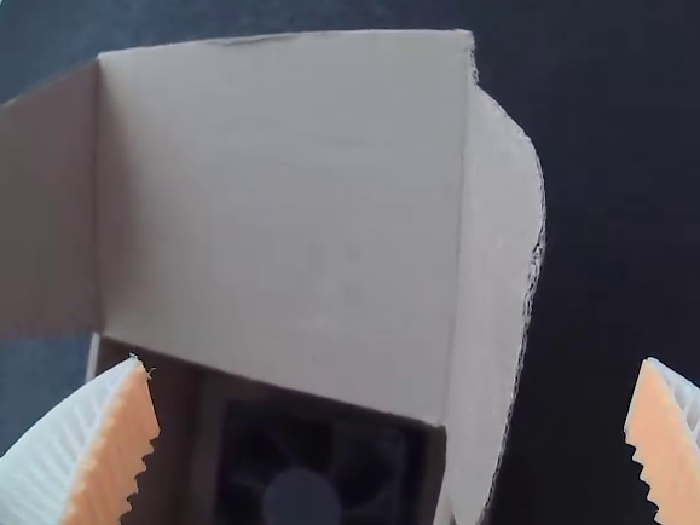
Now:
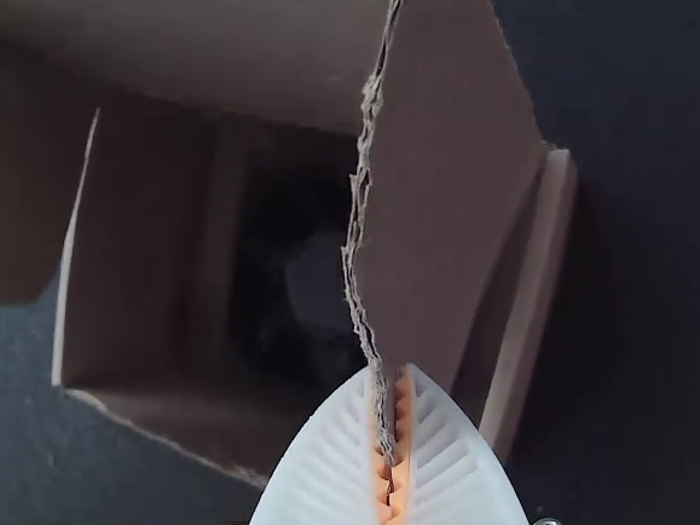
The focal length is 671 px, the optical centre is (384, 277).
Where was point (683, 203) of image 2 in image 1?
[609, 434]
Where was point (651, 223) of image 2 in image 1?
[578, 452]
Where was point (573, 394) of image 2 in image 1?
out of view
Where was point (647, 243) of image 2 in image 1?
[573, 470]
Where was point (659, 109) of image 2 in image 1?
[592, 350]
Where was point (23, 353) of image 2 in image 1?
hidden
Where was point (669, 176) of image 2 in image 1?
[597, 410]
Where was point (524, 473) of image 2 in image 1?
out of view
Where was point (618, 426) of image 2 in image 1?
out of view
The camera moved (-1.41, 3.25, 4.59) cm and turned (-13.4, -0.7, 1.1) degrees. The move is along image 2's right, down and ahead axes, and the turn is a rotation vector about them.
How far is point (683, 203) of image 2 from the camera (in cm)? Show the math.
Match in image 1: (609, 434)
Lens distortion: too large to triangulate
Estimated depth ≈ 24.4 cm
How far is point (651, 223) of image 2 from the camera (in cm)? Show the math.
Match in image 1: (578, 452)
Lens distortion: too large to triangulate
Estimated depth ≈ 25.0 cm
